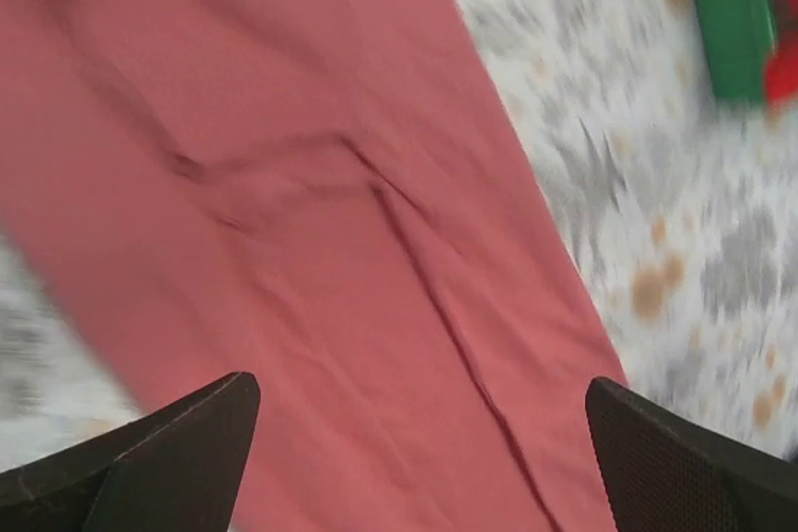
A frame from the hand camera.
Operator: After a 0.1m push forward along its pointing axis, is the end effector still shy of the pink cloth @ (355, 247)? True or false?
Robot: True.
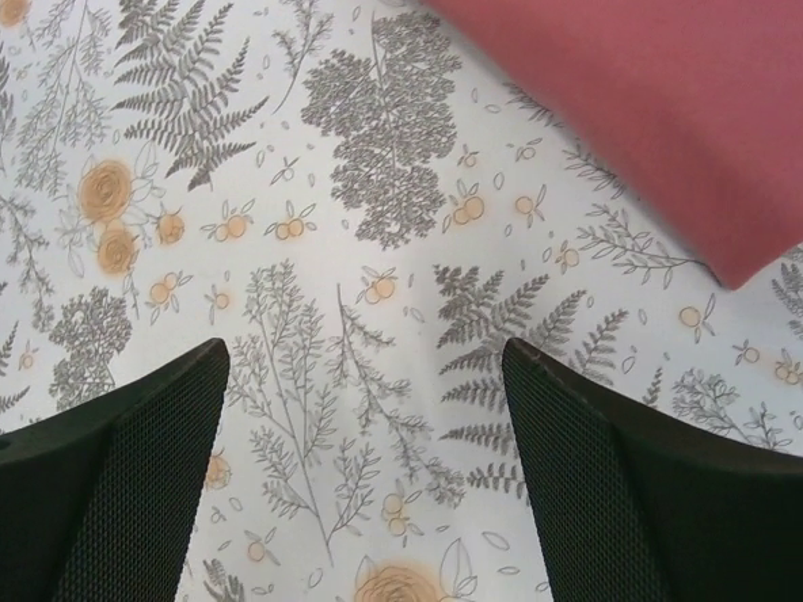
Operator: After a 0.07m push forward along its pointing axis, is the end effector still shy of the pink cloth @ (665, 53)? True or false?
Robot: True.
